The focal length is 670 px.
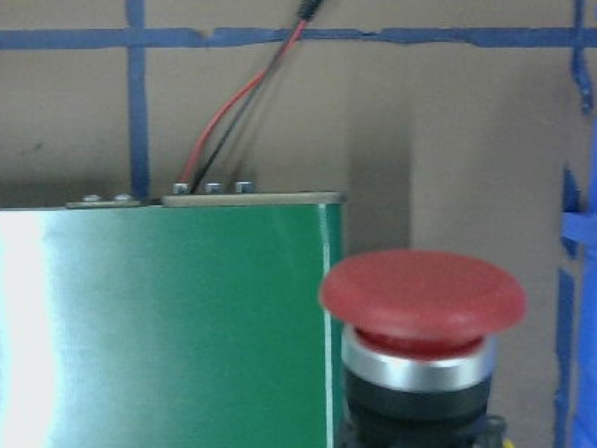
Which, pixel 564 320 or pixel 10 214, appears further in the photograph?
pixel 564 320

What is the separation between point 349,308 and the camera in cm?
13.0

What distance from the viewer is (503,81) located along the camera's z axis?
0.361 meters

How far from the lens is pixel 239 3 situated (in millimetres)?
371

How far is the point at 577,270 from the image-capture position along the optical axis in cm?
36.7

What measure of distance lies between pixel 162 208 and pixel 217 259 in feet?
0.109

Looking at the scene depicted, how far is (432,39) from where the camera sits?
363mm

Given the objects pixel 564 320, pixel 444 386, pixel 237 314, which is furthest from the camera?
pixel 564 320

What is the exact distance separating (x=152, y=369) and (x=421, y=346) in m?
0.217

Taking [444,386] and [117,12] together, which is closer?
[444,386]

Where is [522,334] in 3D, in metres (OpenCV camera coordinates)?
(0.128, 0.063, 0.373)

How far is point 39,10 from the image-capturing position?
0.381 metres

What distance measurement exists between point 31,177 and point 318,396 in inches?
8.05

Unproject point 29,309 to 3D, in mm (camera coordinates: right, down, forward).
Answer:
(-124, 40, 321)

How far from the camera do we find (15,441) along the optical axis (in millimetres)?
326

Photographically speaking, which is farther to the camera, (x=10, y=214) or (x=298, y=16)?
(x=298, y=16)

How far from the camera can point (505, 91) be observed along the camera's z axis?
14.25 inches

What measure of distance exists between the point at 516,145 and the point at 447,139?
1.51 inches

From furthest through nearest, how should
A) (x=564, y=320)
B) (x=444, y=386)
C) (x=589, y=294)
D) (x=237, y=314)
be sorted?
(x=564, y=320)
(x=589, y=294)
(x=237, y=314)
(x=444, y=386)

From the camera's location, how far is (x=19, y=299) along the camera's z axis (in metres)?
0.321

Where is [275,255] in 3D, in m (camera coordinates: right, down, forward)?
(-0.010, 0.014, 0.309)

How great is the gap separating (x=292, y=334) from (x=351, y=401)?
0.576 ft

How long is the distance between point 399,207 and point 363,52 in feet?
0.281
